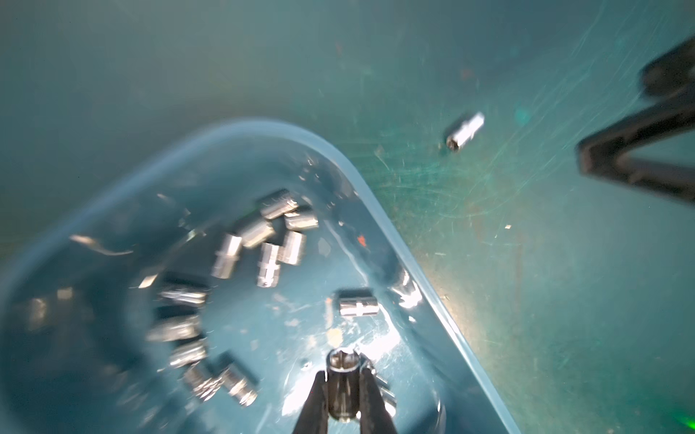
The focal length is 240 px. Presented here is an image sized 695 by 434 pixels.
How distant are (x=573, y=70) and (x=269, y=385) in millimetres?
318

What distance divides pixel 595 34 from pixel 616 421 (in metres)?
0.310

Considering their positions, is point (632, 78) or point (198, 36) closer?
point (198, 36)

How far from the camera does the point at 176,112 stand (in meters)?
0.152

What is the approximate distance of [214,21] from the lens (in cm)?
15.3

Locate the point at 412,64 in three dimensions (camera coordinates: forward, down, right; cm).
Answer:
(17.3, -10.7, 4.8)

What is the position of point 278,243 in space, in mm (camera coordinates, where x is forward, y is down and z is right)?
(156, 11, -43)

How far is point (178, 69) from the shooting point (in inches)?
5.94

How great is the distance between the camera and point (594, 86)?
0.643ft

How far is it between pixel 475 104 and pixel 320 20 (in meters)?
0.123

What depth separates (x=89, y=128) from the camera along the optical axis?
145 mm

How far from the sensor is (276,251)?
6.04 inches

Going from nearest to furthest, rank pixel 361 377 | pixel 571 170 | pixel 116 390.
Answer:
pixel 361 377 → pixel 116 390 → pixel 571 170

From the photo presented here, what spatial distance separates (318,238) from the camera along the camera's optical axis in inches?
6.34

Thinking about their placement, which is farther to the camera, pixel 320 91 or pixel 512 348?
pixel 512 348

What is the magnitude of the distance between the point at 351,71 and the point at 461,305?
17.9cm

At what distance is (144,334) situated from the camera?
0.150 meters
